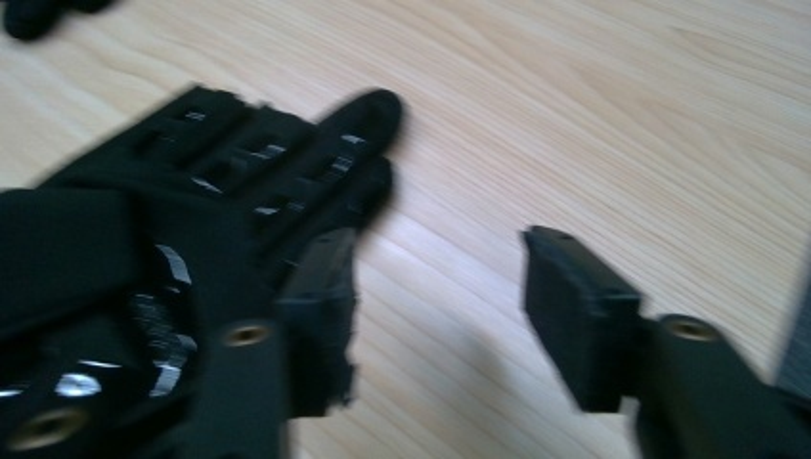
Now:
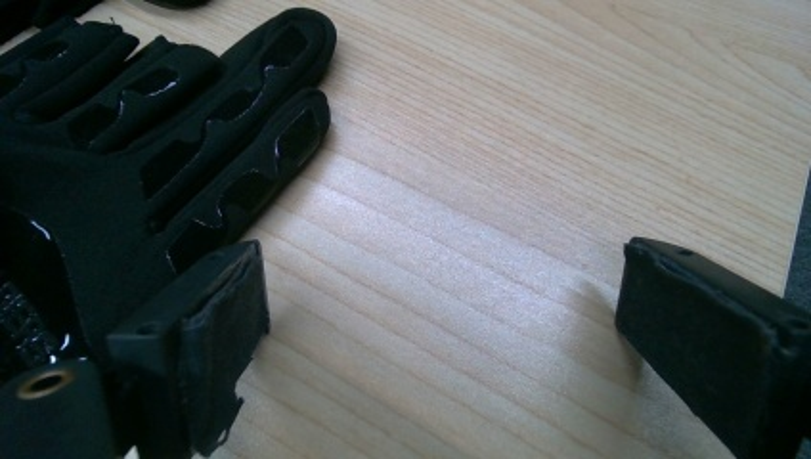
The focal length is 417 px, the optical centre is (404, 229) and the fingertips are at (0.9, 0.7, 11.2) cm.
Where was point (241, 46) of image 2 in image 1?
[331, 119]
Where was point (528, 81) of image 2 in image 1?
[564, 163]
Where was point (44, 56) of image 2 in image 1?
[185, 118]
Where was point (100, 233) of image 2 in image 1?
[219, 265]
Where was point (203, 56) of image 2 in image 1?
[302, 125]
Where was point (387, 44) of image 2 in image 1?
[449, 121]
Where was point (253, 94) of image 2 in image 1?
[335, 159]
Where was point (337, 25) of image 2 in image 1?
[409, 101]
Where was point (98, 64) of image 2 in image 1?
[224, 126]
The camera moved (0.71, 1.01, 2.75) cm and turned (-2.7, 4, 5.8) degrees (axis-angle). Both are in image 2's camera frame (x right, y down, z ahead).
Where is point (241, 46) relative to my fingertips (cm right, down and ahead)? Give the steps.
Same point in image 1: (331, 119)
Lens distortion: small
Corrected for the turn = (331, 119) rotated by (2.7, -4, -5.8) degrees = (287, 106)
Shift in y = 106 − 46 = 60 px
Pixels from centre = 106 − 229 = -123 px
Depth = (focal length × move down − pixels from centre × move ahead) / shift = (417 × 1.01 − (-123) × 2.75) / 60 = (421.17 − (-338.25)) / 60 = 759.42 / 60 = 12.7 cm
Right of the camera = (x − centre x) × depth / focal length = (241 − 404) × 12.7 / 417 = -5.0 cm
Down from the camera = (y − centre y) × depth / focal length = (46 − 229) × 12.7 / 417 = -5.6 cm
From the fingertips = (right, down, depth) − fingertips = (-5.0, -5.6, 12.7) − (0.9, 0.7, 11.2) = (-5.9, -6.3, 1.5) cm
Is that point where the fingertips would close? no
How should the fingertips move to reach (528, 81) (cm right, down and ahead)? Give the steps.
Same point in image 1: (564, 163)
Lens distortion: small
Corrected for the turn = (564, 163) rotated by (2.7, -4, -5.8) degrees = (524, 130)
Shift in y = 130 − 81 = 49 px
Pixels from centre = 130 − 229 = -99 px
Depth = (focal length × move down − pixels from centre × move ahead) / shift = (417 × 1.01 − (-99) × 2.75) / 49 = (421.17 − (-272.25)) / 49 = 693.42 / 49 = 14.2 cm
Right of the camera = (x − centre x) × depth / focal length = (528 − 404) × 14.2 / 417 = 4.2 cm
Down from the camera = (y − centre y) × depth / focal length = (81 − 229) × 14.2 / 417 = -5.0 cm
From the fingertips = (right, down, depth) − fingertips = (4.2, -5.0, 14.2) − (0.9, 0.7, 11.2) = (3.3, -5.7, 3.0) cm
Is that point where the fingertips would close? no
